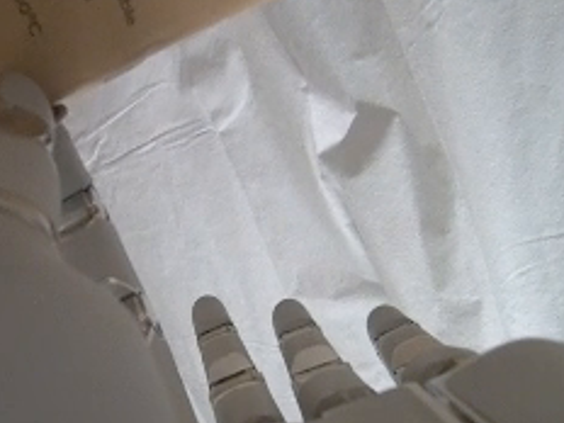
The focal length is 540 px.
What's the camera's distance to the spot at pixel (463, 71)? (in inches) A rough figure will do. 20 inches.
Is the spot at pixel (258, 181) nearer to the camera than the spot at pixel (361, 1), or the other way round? The spot at pixel (361, 1).
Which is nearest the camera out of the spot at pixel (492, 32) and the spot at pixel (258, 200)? The spot at pixel (492, 32).
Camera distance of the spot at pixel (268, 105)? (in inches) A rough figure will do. 22 inches.
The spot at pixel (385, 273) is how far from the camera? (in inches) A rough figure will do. 24 inches.
